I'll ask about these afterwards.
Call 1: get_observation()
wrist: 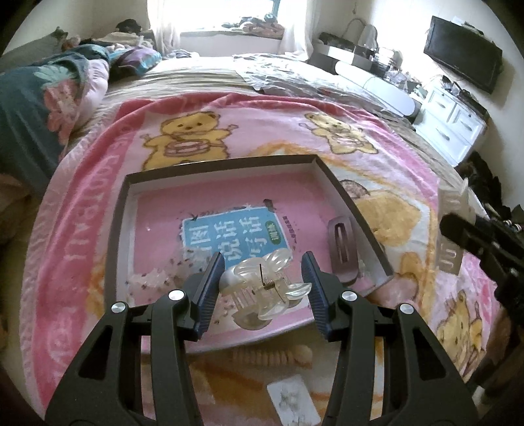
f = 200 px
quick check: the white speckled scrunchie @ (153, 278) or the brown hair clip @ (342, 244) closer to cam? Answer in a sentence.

Looking at the white speckled scrunchie @ (153, 278) and the brown hair clip @ (342, 244), what sits nearer the lens is the white speckled scrunchie.

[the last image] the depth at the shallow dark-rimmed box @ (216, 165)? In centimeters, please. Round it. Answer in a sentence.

The estimated depth of the shallow dark-rimmed box @ (216, 165) from the camera is 28 centimeters.

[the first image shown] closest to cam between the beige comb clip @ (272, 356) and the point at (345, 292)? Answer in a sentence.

Of the two, the beige comb clip @ (272, 356) and the point at (345, 292), the one nearest the camera is the point at (345, 292).

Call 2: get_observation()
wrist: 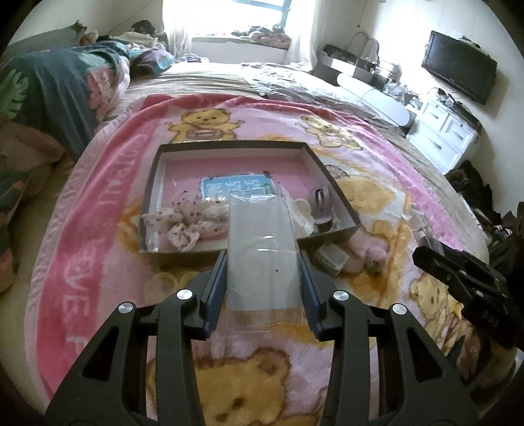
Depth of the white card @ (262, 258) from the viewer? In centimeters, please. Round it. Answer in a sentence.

The white card @ (262, 258) has a depth from the camera of 11 centimeters.

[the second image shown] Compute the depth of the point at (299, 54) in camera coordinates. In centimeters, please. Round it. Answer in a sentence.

The camera depth at the point at (299, 54) is 211 centimeters.

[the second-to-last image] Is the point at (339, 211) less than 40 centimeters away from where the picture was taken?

Yes

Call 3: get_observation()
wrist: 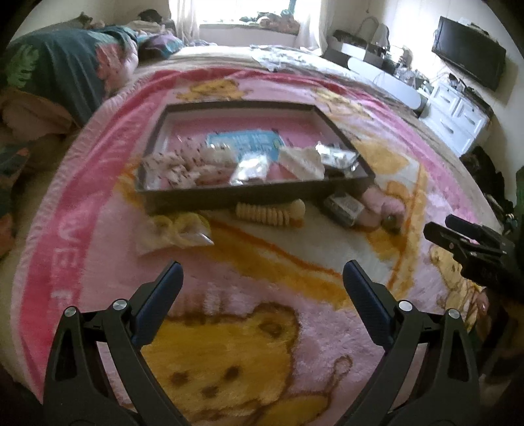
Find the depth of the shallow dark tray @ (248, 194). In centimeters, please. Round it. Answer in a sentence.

Along the camera's viewing axis, the shallow dark tray @ (248, 194) is 21 centimeters out.

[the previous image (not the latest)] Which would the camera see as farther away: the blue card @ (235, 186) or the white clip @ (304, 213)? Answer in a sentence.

Checking the blue card @ (235, 186) against the white clip @ (304, 213), the farther from the camera turns out to be the blue card.

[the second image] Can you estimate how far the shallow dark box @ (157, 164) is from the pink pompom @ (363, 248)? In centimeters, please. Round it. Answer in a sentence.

Taking depth into account, the pink pompom @ (363, 248) and the shallow dark box @ (157, 164) are 37 centimeters apart.

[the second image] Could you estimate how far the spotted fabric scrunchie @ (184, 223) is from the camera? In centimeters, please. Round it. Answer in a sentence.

The image puts the spotted fabric scrunchie @ (184, 223) at a depth of 24 centimeters.

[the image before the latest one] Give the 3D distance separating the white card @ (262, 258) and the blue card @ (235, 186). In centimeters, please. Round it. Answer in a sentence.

Measured point to point, the white card @ (262, 258) and the blue card @ (235, 186) are 23 centimeters apart.

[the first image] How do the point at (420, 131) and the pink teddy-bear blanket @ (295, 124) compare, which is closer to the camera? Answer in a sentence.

Of the point at (420, 131) and the pink teddy-bear blanket @ (295, 124), the one in front from the camera's view is the pink teddy-bear blanket @ (295, 124).

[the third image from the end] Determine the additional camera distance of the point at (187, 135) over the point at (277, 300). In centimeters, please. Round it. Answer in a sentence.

Relative to the point at (277, 300), the point at (187, 135) is further back by 28 centimeters.

